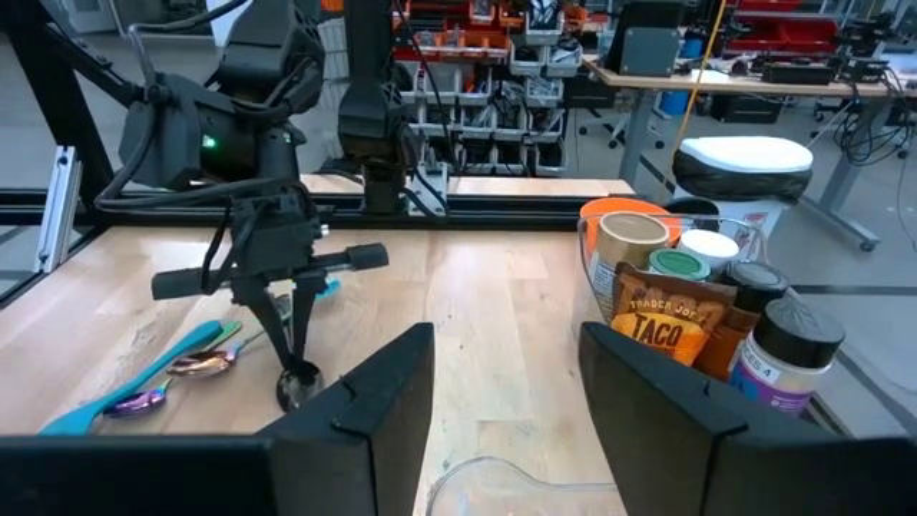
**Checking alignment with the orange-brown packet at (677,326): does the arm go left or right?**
From what I can see, right.

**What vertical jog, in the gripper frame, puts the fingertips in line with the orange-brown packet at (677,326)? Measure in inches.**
You'd move 3.8 in down.

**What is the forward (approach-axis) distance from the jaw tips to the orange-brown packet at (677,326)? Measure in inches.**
Around 7.3 in forward.

